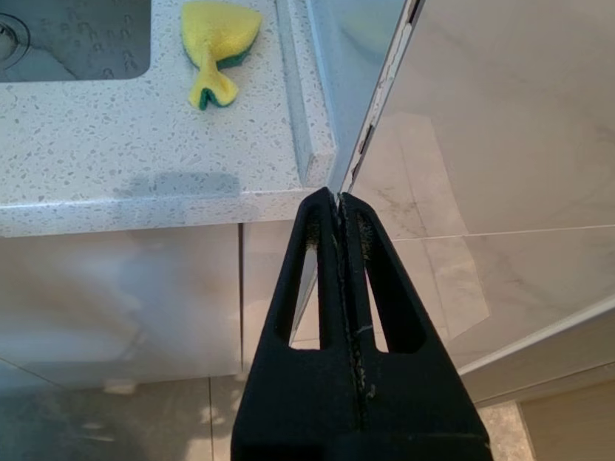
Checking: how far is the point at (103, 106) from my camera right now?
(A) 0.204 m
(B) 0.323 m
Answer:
(B) 0.323 m
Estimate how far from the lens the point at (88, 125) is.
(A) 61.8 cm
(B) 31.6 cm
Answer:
(B) 31.6 cm
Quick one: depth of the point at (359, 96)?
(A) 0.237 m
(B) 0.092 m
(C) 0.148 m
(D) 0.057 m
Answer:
(A) 0.237 m
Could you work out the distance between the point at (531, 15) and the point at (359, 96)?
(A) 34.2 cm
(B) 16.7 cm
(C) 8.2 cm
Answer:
(C) 8.2 cm
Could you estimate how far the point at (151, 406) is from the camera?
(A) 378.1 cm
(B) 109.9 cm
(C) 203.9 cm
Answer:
(B) 109.9 cm
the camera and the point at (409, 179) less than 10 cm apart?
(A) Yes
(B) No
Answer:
(B) No
